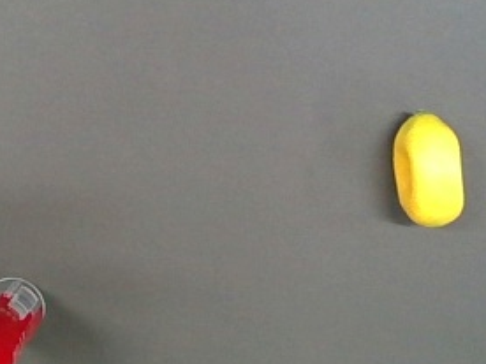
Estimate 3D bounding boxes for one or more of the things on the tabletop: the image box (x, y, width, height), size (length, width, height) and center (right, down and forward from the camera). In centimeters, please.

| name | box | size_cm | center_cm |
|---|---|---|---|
| yellow computer mouse | [393, 111, 72, 116] | [7.8, 4.4, 5.3] | [13.1, -1.3, 52.2] |

